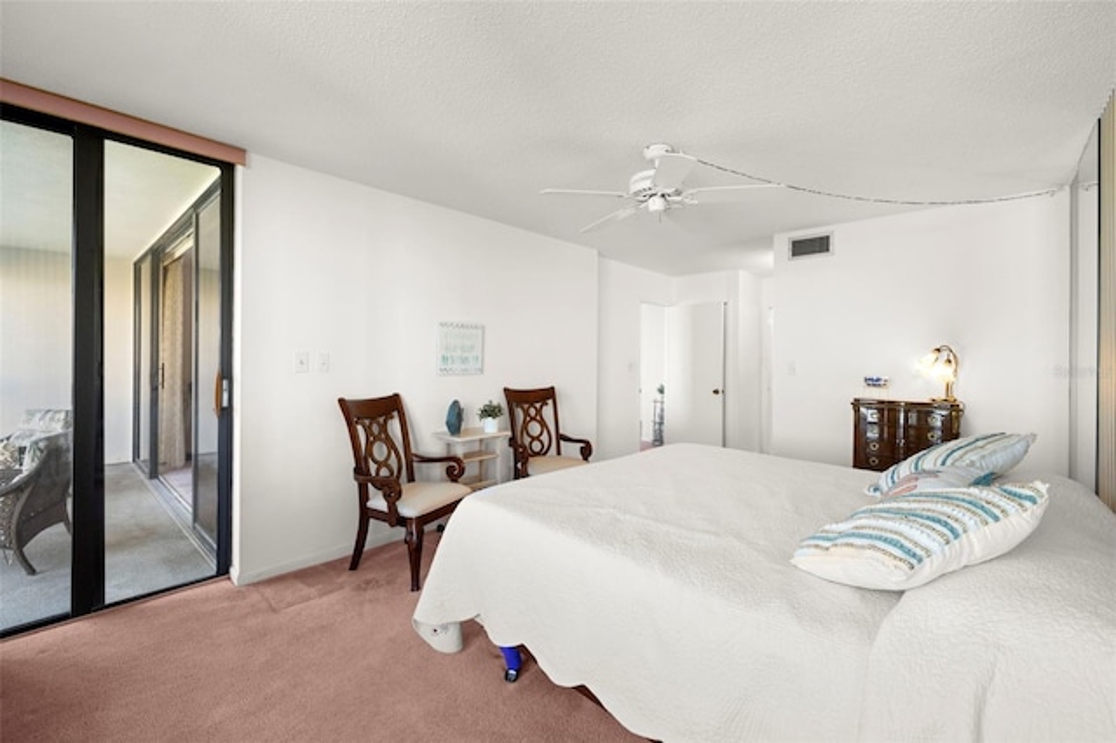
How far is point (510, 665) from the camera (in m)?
1.878
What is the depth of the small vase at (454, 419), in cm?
345.7
